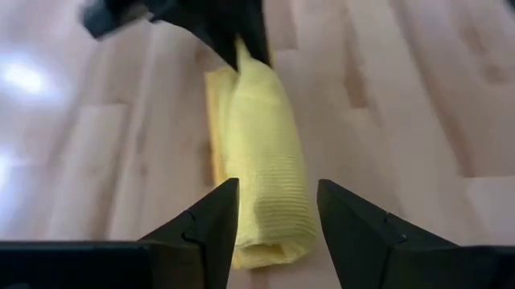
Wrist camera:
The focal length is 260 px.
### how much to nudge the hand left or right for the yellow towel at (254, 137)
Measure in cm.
left 1.3

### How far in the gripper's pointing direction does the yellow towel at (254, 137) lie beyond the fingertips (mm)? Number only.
39

